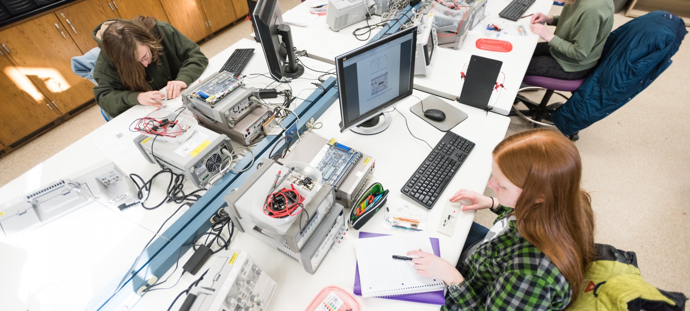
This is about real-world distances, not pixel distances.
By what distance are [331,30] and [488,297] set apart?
2149 mm

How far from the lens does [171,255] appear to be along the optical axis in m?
1.11

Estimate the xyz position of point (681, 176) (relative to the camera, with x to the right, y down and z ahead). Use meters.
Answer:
(2.42, 0.15, 2.13)

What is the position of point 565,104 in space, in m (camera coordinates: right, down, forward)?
(1.58, -0.37, 2.13)

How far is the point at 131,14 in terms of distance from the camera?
122 inches

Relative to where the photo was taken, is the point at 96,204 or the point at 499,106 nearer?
the point at 96,204

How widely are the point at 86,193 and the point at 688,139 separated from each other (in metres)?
3.98

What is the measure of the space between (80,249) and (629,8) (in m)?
5.73

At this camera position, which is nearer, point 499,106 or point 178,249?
point 178,249

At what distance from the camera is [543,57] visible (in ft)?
7.10

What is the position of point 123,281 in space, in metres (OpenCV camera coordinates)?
(-0.79, 0.45, 1.05)

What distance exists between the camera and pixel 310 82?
1923 mm

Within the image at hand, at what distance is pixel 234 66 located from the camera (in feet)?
6.63

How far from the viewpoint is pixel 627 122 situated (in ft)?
8.30

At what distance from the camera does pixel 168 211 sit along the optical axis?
127 cm

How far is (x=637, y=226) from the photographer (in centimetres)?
189

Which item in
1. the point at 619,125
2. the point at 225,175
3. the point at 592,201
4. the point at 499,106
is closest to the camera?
the point at 225,175

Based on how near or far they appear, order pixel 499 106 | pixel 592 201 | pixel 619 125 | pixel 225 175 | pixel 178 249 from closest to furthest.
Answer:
pixel 178 249 → pixel 225 175 → pixel 499 106 → pixel 592 201 → pixel 619 125

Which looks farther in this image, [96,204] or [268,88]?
[268,88]

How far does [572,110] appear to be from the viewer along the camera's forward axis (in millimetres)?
2082

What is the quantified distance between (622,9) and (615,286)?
4.87m

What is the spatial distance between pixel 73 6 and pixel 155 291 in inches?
116

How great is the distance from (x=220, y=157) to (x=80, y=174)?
53cm
